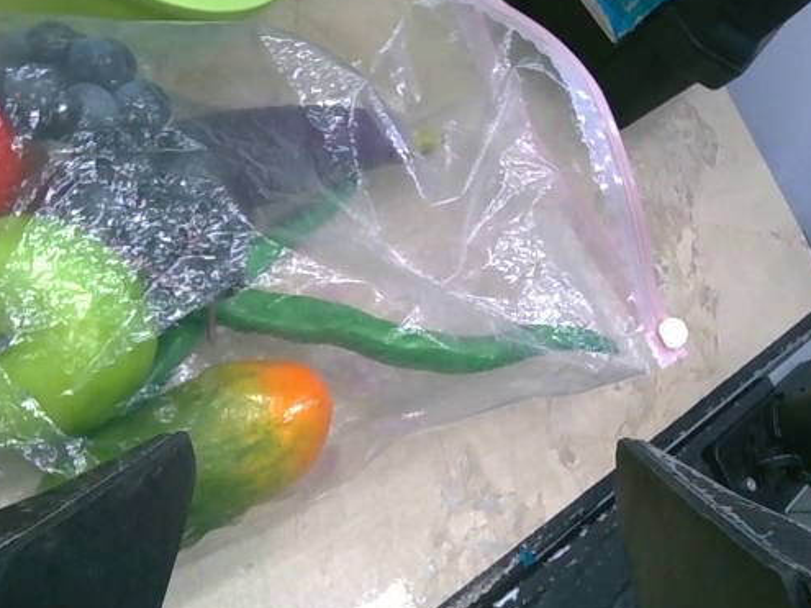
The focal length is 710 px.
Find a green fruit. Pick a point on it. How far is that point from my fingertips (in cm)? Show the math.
Where the fingertips would meet: at (401, 450), depth: about 14.8 cm
Green fruit: at (20, 333), depth: about 21.1 cm
Ahead = object depth - fingertip depth = 21.1 - 14.8 = 6.3 cm
Right of the fingertips: about -11.8 cm
Down from the fingertips: about -2.4 cm
Distance = sqrt(ahead^2 + right^2 + down^2) = sqrt(6.3^2 + (-11.8)^2 + (-2.4)^2) = 13.6 cm
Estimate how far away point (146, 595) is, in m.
0.122
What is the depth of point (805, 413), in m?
0.509
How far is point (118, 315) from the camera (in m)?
0.230
